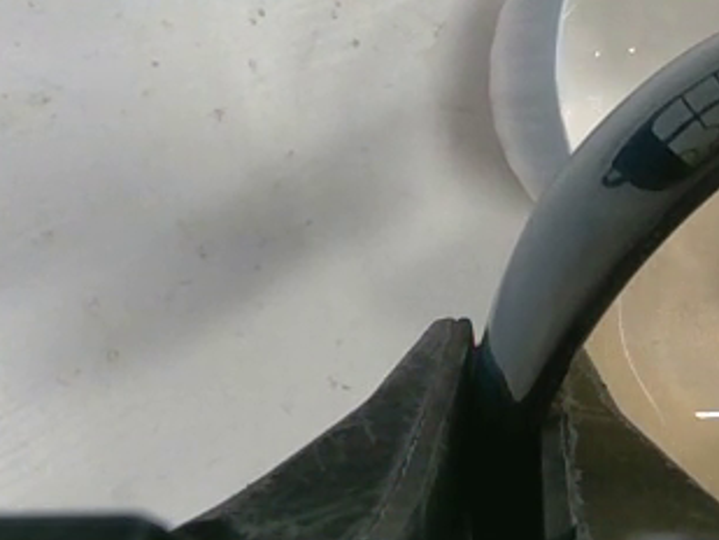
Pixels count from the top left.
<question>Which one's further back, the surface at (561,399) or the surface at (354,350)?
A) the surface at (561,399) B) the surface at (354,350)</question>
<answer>B) the surface at (354,350)</answer>
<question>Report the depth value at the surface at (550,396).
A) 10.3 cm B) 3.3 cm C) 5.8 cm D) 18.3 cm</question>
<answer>A) 10.3 cm</answer>
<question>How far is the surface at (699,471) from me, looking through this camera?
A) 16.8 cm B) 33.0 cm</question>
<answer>A) 16.8 cm</answer>
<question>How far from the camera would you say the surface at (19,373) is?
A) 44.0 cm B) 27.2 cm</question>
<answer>B) 27.2 cm</answer>
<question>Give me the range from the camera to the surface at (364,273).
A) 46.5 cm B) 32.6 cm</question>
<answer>B) 32.6 cm</answer>
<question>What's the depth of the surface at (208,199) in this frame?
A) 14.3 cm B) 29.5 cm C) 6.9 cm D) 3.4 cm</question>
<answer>B) 29.5 cm</answer>
